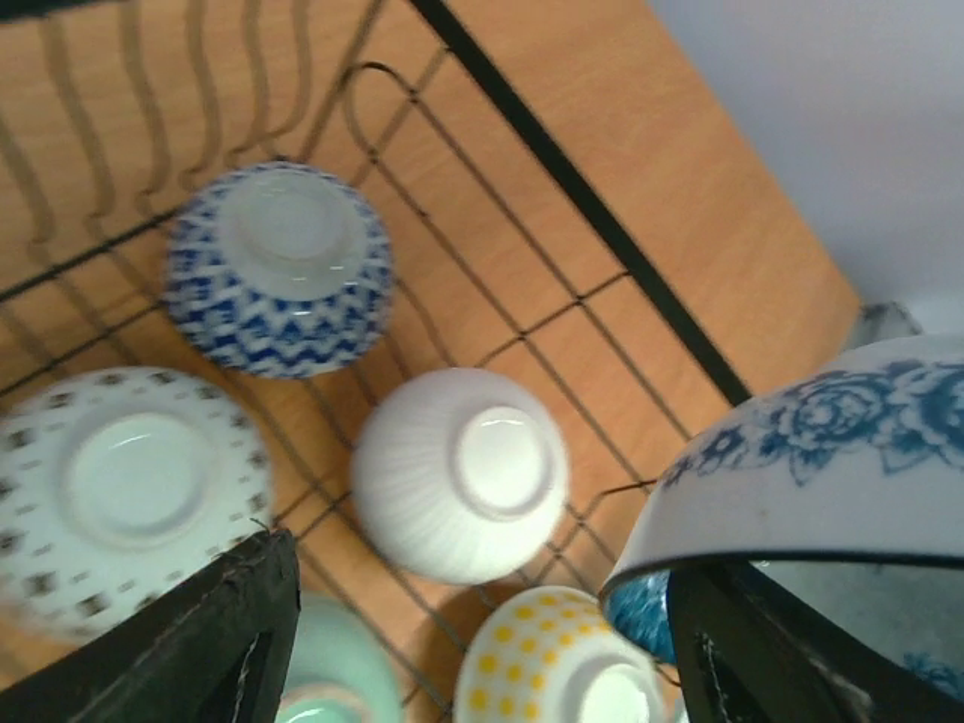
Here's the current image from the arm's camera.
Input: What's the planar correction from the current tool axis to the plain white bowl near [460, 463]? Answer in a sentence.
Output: Aligning the claw with the plain white bowl near [460, 463] in the gripper frame takes 0.4 inches left and 3.5 inches down.
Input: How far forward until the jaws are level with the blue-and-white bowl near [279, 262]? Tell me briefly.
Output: Roughly 7.0 inches.
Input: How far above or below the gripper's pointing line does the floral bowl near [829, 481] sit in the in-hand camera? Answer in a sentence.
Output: That's 1.0 inches up, gripper frame.
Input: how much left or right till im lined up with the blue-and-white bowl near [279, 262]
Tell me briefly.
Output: Around 3.6 inches left.
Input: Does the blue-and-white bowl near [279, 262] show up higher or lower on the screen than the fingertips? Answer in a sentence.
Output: In the image, the blue-and-white bowl near [279, 262] appears higher than the fingertips.
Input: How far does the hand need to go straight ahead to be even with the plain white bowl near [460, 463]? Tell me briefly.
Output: 5.9 inches ahead.
